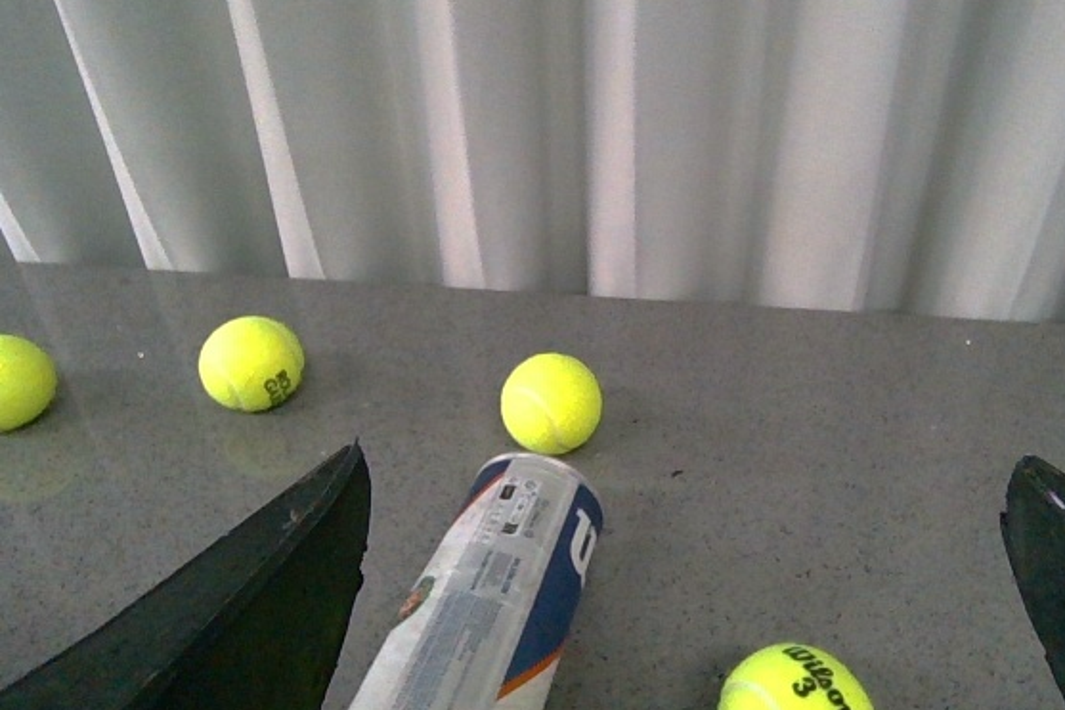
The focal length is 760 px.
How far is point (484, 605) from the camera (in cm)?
32.0
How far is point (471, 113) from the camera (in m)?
0.63
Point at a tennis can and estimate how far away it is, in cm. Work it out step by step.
Position in the image: (488, 609)
Opposite edges: (412, 589), (558, 665)
Size in the image = sqrt((558 - 412)^2 + (665 - 589)^2) = 165 px
Physical size: about 7.2 cm
Depth = focal length * physical size / size in the image = 760 * 7.2 / 165 = 33.2 cm
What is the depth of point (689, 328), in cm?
67.8
